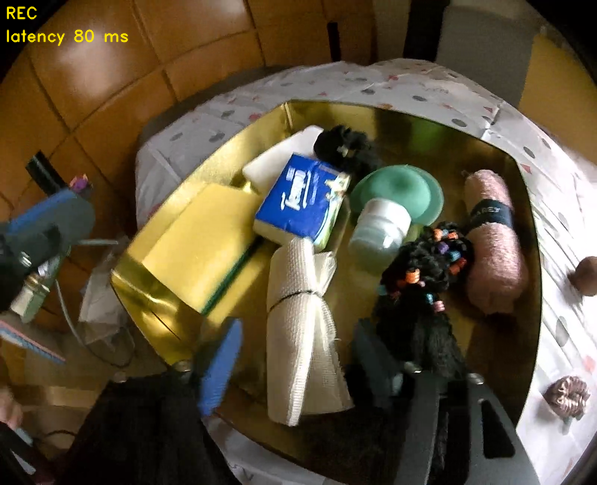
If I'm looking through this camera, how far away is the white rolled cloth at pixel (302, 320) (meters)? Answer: 0.109 m.
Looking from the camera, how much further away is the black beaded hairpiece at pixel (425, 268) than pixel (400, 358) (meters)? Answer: 0.025 m.
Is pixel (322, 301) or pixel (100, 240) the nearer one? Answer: Pixel (322, 301).
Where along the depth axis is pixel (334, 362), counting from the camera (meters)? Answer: 0.109 m.
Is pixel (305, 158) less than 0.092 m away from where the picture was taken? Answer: Nope.
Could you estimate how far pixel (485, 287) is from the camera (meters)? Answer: 0.108 m.
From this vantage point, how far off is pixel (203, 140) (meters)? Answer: 0.323 m.
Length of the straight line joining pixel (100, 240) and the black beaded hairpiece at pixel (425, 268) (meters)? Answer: 0.730 m.
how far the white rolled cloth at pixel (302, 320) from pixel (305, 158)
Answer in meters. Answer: 0.129 m.
